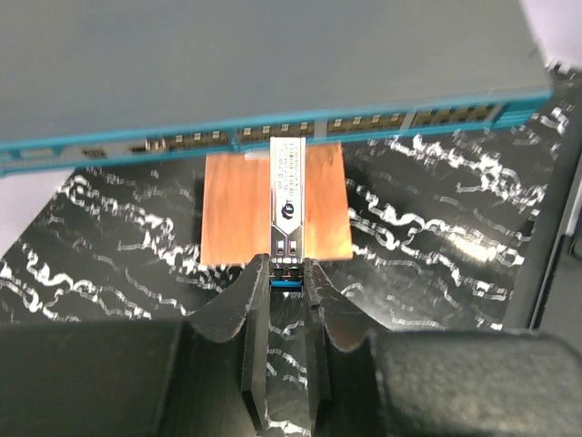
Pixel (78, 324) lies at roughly 3.4 centimeters from the camera.
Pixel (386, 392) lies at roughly 3.4 centimeters from the camera.
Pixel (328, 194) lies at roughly 54.7 centimeters from the camera.
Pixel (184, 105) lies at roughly 25.7 centimeters from the camera.
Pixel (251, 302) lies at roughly 9.2 centimeters from the camera.
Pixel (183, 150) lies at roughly 28.2 centimeters from the camera.
